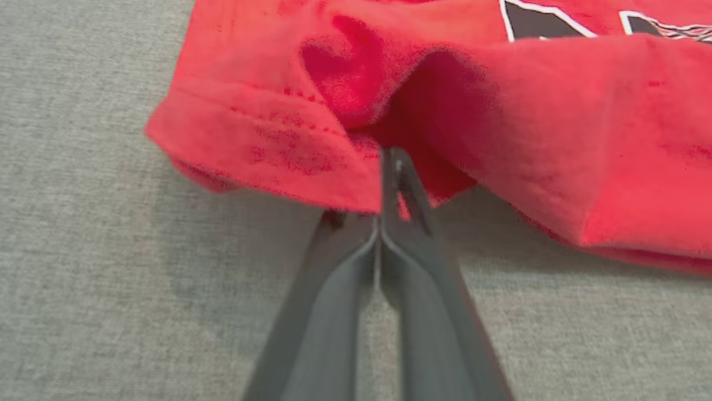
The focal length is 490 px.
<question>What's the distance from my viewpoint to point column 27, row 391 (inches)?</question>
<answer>Approx. 4.5 inches.</answer>
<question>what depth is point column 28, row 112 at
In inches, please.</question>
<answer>Approx. 6.1 inches.</answer>
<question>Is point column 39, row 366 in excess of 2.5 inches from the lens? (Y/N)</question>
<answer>Y.</answer>
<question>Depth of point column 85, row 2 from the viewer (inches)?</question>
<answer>Approx. 7.6 inches.</answer>
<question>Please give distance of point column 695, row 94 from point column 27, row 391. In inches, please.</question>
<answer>Approx. 8.1 inches.</answer>
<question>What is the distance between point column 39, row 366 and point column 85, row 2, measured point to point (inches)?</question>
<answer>Approx. 5.8 inches.</answer>
